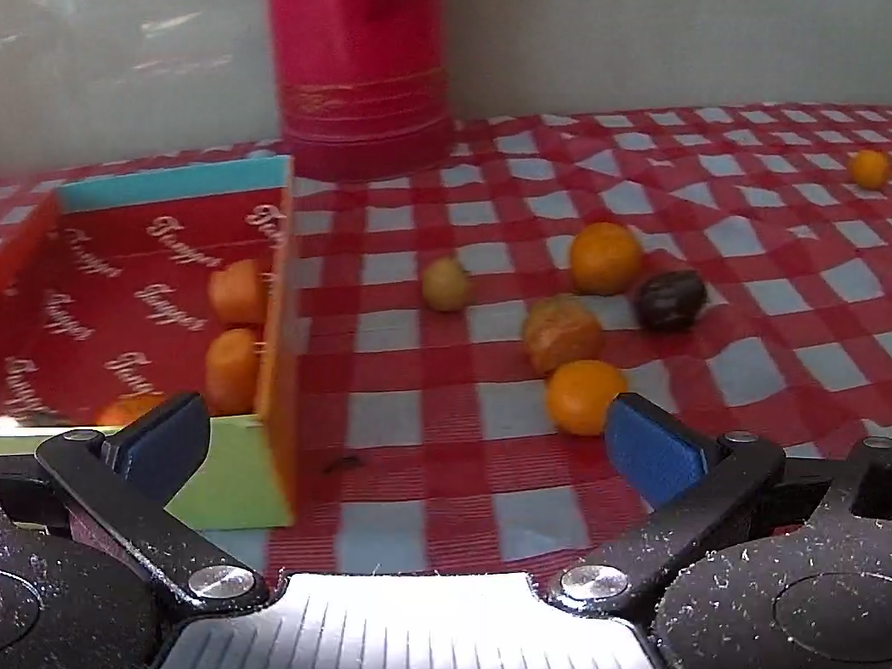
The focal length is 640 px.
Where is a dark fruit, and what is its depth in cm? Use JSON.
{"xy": [671, 301], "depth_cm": 28.2}
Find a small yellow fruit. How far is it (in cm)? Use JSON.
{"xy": [444, 277], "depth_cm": 31.9}
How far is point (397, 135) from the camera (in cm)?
47.7
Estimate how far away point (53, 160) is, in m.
0.617
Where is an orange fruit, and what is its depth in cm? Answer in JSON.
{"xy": [581, 388], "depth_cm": 23.1}
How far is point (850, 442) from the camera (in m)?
0.207
